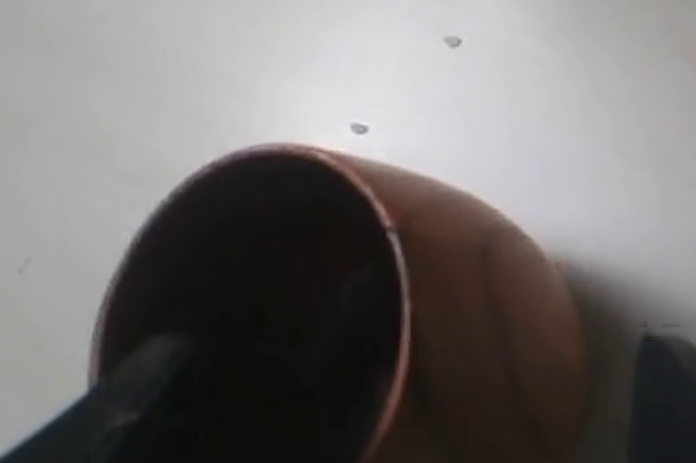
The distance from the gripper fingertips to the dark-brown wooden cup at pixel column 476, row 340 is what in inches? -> 0.8 inches
